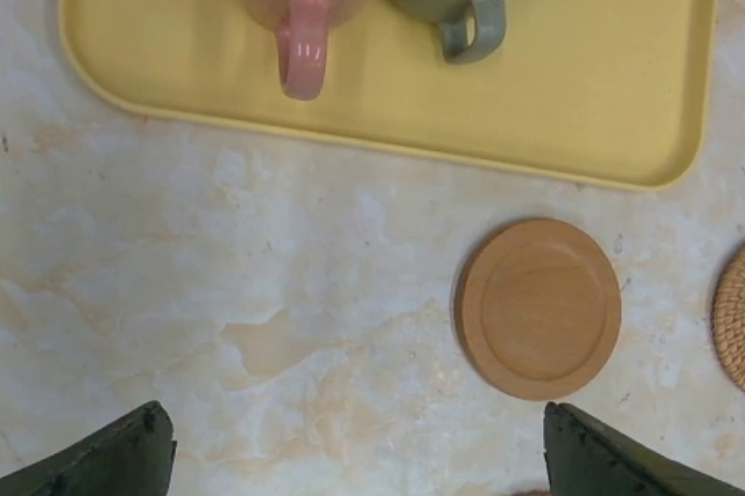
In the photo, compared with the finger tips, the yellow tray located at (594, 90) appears higher.
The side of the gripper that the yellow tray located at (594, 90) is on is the right.
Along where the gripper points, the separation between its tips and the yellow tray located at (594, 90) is 22 centimetres.
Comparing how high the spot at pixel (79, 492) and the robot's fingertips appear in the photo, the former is lower.
